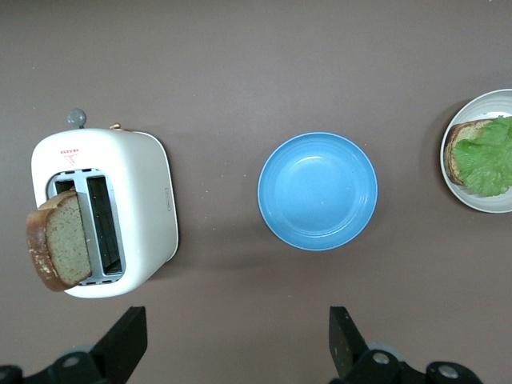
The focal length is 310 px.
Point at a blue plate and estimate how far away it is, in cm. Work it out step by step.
Location: (317, 186)
Edge pixels: (258, 191), (377, 191)
Size in the image = 377 - 258 = 119 px
Actual size ~ 19.9 cm
Depth = focal length * actual size / size in the image = 310 * 19.9 / 119 = 51.8 cm
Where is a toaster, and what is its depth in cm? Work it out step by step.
Location: (116, 167)
Edge pixels: (94, 128), (118, 294)
Size in the image = sqrt((118 - 94)**2 + (294 - 128)**2) = 168 px
Actual size ~ 21.6 cm
Depth = focal length * actual size / size in the image = 310 * 21.6 / 168 = 39.9 cm
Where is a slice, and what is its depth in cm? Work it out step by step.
Location: (56, 238)
Edge pixels: (48, 200), (65, 289)
Size in the image = sqrt((65 - 48)**2 + (289 - 200)**2) = 91 px
Actual size ~ 10.4 cm
Depth = focal length * actual size / size in the image = 310 * 10.4 / 91 = 35.4 cm
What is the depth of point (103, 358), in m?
0.113
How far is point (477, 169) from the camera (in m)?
0.497
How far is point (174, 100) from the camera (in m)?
0.528
